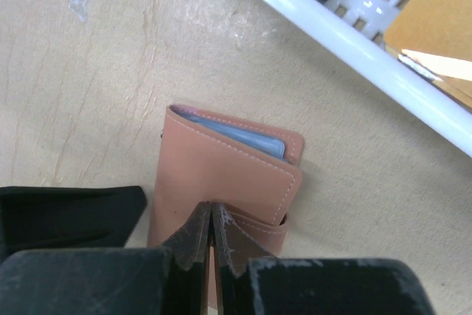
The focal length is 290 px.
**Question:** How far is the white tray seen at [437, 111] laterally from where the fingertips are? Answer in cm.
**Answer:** 6.7 cm right

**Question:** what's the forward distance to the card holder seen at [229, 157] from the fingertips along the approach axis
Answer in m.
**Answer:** 0.016 m

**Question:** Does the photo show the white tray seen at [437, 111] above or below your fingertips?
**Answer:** above

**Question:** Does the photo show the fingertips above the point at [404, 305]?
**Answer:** yes

